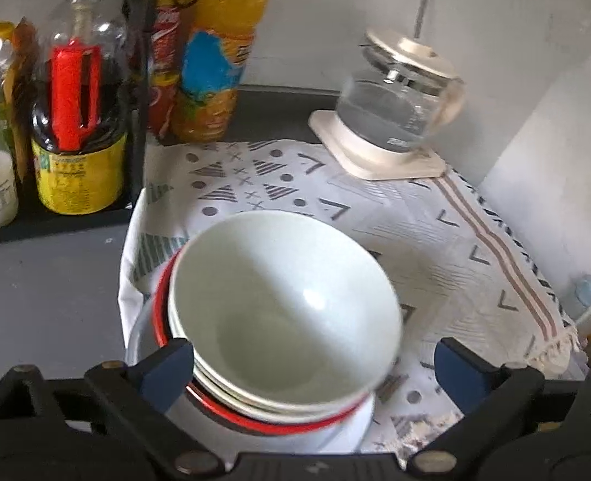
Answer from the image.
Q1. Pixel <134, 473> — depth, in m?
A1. 0.054

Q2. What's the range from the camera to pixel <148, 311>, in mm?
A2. 310

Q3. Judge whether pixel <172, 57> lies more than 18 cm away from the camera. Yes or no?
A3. yes

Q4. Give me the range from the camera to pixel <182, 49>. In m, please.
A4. 0.453

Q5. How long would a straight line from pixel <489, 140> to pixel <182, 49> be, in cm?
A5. 93.8

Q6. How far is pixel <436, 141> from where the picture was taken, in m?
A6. 0.959

